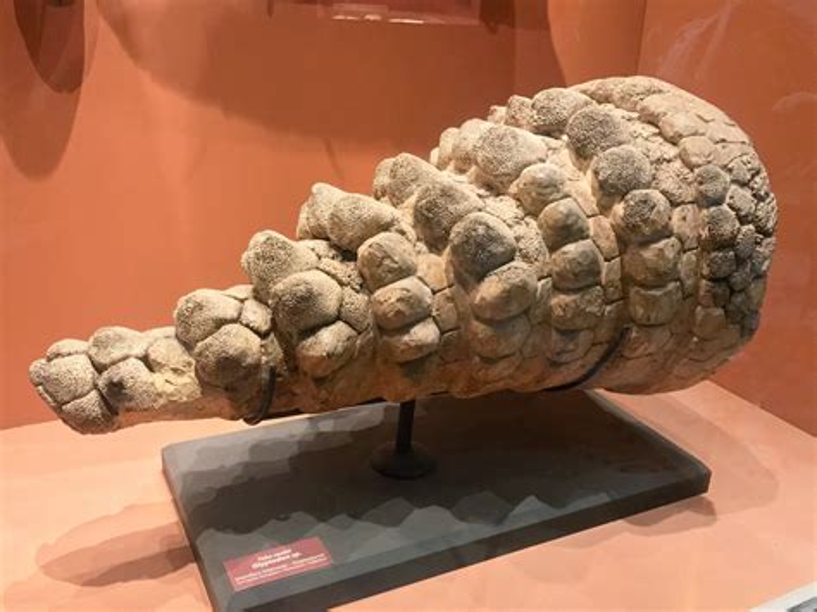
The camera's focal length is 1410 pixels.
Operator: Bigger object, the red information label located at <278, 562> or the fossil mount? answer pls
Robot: The fossil mount
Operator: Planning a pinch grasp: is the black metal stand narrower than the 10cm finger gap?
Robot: Yes
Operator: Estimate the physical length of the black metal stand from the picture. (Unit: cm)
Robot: About 9cm
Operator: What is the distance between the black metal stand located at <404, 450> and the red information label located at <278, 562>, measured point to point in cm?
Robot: About 23cm
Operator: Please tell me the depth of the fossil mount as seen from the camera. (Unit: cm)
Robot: About 138cm
